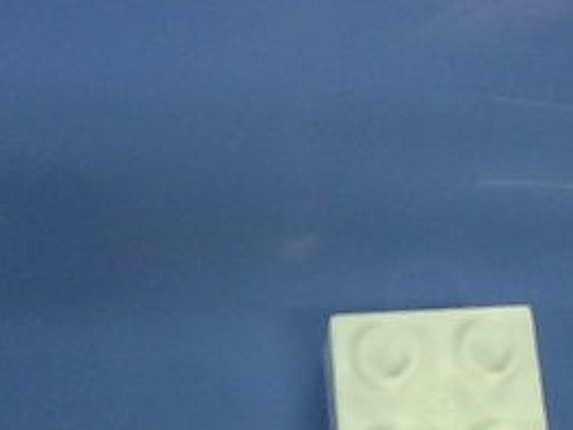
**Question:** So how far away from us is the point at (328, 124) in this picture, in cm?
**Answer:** 18.8

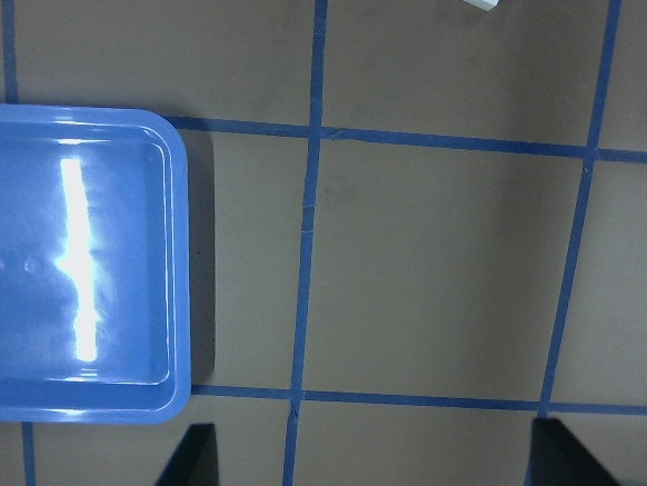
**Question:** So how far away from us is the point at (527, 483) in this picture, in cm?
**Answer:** 50.9

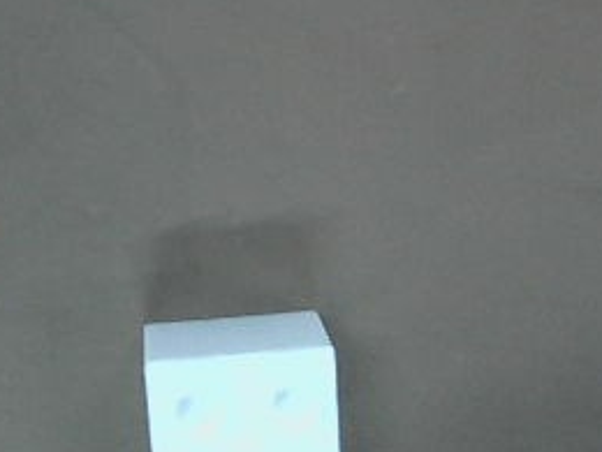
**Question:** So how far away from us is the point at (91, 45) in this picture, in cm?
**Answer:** 18.1

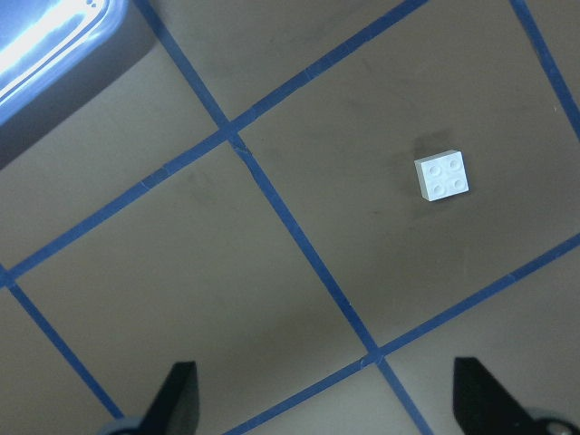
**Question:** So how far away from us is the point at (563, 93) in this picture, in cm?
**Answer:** 32.9

